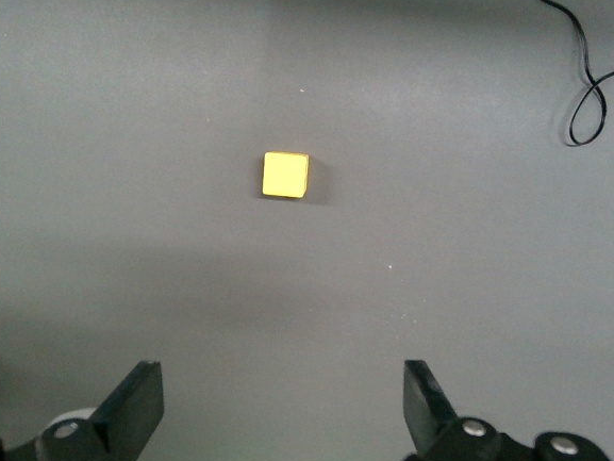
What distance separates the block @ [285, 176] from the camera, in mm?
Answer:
Somewhere near 491 millimeters.
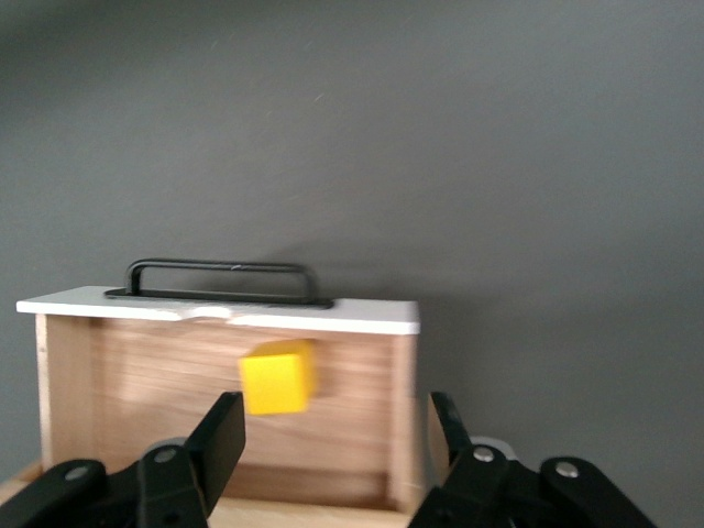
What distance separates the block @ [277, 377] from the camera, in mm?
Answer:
Somewhere near 324 millimeters.
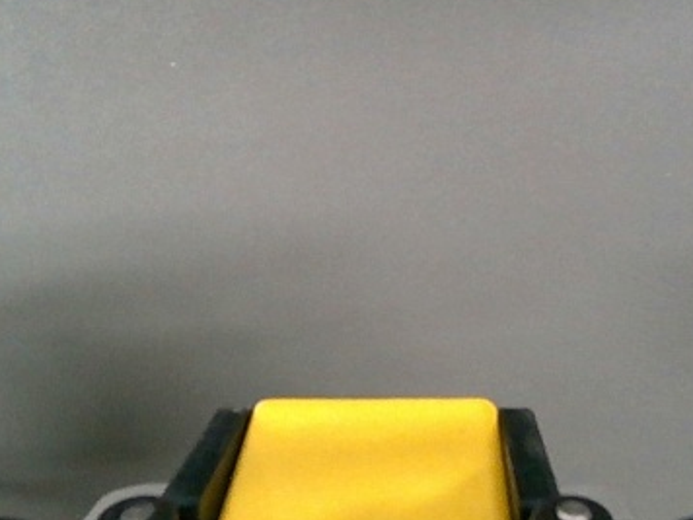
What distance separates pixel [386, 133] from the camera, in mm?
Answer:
Somewhere near 397 millimeters.
